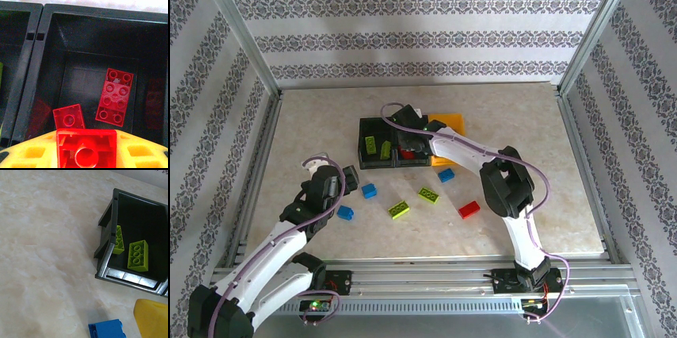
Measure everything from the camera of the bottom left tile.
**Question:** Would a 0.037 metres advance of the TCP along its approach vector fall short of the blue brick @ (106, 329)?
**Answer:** Yes.

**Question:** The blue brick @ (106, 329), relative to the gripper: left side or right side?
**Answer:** right

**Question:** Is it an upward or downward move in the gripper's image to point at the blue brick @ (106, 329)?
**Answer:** down

